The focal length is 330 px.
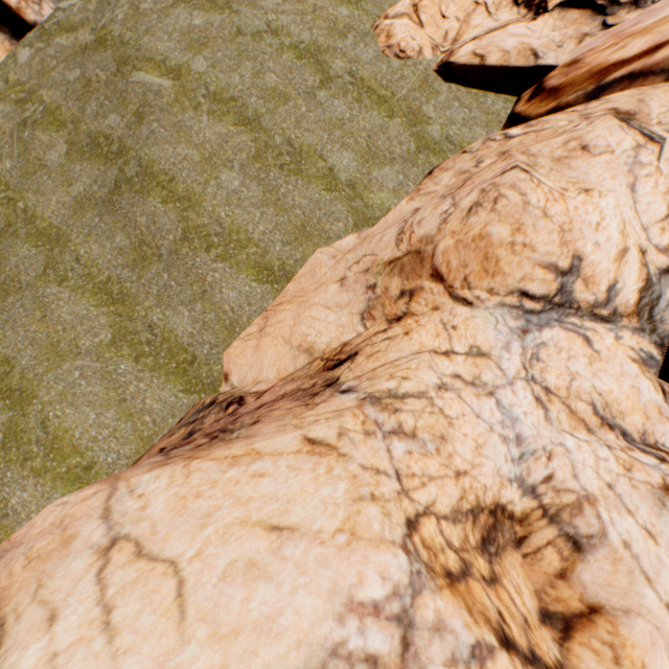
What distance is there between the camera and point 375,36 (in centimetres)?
1048

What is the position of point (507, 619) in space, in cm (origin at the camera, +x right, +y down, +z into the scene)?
(127, 209, 245)

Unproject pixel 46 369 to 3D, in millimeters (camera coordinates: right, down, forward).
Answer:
(-6877, 836, 7988)

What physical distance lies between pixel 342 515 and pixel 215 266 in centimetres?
725

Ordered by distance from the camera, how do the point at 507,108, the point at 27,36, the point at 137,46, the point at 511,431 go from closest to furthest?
the point at 511,431
the point at 507,108
the point at 137,46
the point at 27,36

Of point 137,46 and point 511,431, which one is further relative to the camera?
point 137,46

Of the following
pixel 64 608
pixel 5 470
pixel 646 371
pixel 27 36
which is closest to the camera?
pixel 64 608

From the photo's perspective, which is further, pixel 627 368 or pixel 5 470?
pixel 5 470

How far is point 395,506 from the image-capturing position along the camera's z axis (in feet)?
9.11

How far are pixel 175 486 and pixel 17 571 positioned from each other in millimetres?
1074

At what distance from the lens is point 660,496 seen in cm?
353

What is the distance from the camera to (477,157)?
25.2 ft

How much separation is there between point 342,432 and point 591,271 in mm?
4482

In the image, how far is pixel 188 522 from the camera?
2.57 meters

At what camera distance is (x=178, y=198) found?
29.4 ft

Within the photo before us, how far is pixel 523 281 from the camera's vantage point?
16.8 ft

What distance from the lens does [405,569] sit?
2230mm

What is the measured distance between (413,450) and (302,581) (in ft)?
5.98

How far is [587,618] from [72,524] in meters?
4.40

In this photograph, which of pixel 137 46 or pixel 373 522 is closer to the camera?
pixel 373 522

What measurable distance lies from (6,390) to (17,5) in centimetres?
1649

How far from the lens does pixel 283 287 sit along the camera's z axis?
8.31 m

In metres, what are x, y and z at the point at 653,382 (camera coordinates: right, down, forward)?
(4.42, 0.66, 4.63)
